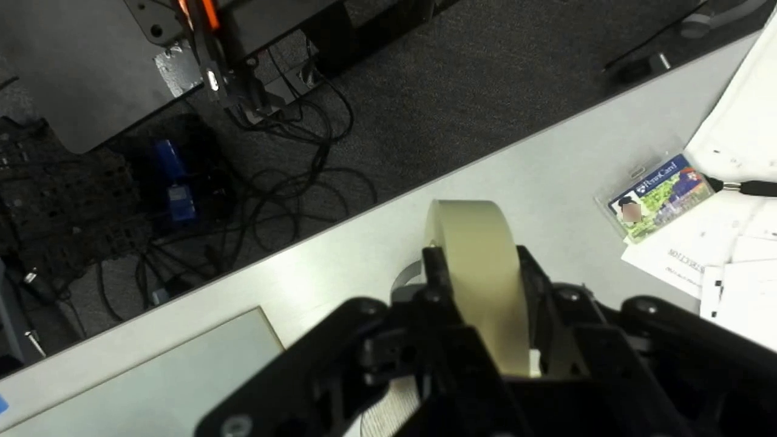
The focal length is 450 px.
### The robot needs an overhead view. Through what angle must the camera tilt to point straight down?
10°.

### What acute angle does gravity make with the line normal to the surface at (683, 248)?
2°.

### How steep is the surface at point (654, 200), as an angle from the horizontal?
8°.

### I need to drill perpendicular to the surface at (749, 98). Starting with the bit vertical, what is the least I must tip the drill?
2°.

